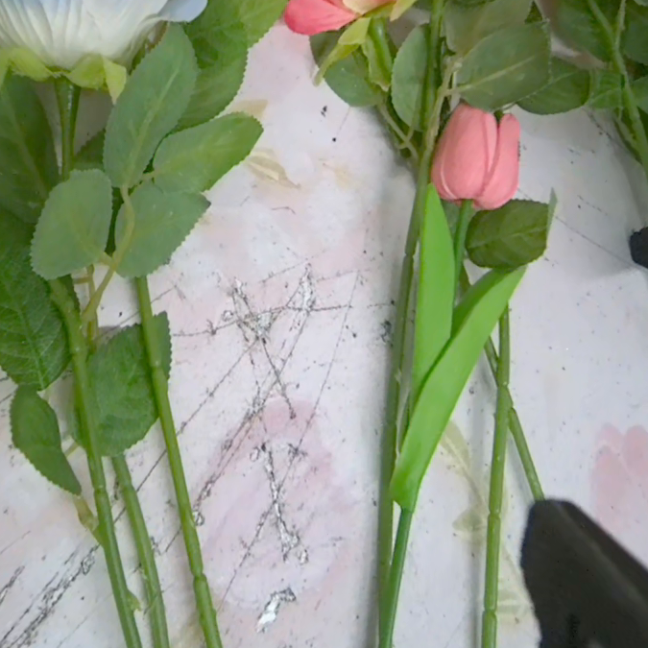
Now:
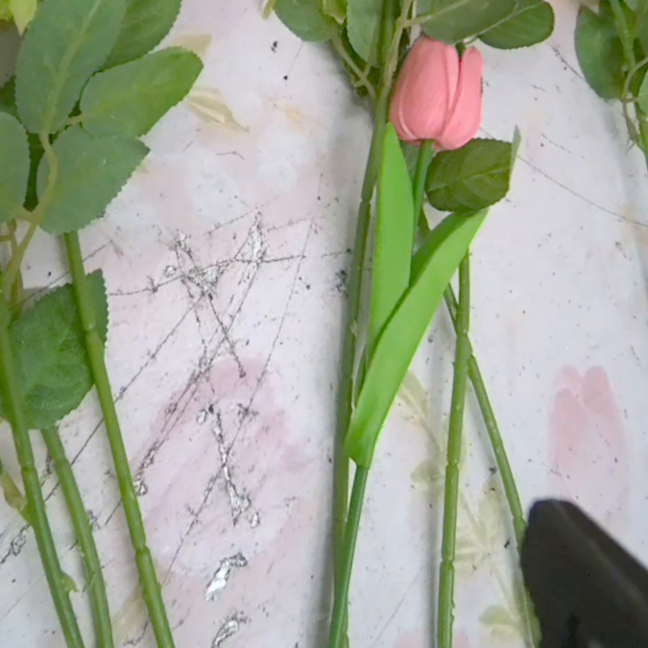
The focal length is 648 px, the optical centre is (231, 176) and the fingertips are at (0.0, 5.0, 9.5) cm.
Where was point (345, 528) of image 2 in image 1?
[389, 570]
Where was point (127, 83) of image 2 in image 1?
[194, 143]
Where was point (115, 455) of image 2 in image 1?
[176, 485]
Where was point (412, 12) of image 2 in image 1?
[452, 82]
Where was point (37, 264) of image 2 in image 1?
[111, 305]
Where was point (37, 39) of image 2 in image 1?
[125, 106]
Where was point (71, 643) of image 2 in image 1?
out of view
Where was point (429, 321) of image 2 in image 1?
[470, 372]
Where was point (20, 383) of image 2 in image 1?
[95, 412]
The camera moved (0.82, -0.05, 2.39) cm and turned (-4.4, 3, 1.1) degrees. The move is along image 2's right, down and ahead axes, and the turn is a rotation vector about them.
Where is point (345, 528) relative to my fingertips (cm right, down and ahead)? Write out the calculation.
Match in image 1: (389, 570)
Lens distortion: small, but non-square pixels can throw off triangulation
Depth ≈ 24.0 cm
Right of the camera ≈ 4.2 cm
Down from the camera ≈ 12.2 cm
From the fingertips = (right, down, depth) - fingertips = (4.2, 12.2, 24.0) - (0.0, 5.0, 9.5) = (4.2, 7.2, 14.5) cm
If I closed now, would that point be between the fingertips? no
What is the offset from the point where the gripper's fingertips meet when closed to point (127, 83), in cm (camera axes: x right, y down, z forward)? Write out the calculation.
Match in image 1: (194, 143)
Lens distortion: small
Without the rotation = (194, 143) rotated by (4.4, -3, -1.1) degrees = (158, 94)
Shift in x = 158 - 127 = 31 px
Pixels from centre = 158 - 231 = -73 px
Depth = (focal length · move right - pixels from centre · move ahead) / shift = (648 · 0.82 - (-73) · 2.39) / 31 = (531.36 - (-174.47)) / 31 = 705.83 / 31 = 22.8 cm
Right of the camera ≈ -3.7 cm
Down from the camera ≈ -3.1 cm
From the fingertips = (right, down, depth) - fingertips = (-3.7, -3.1, 22.8) - (0.0, 5.0, 9.5) = (-3.7, -8.1, 13.3) cm
If I closed now, would that point be between the fingertips? no
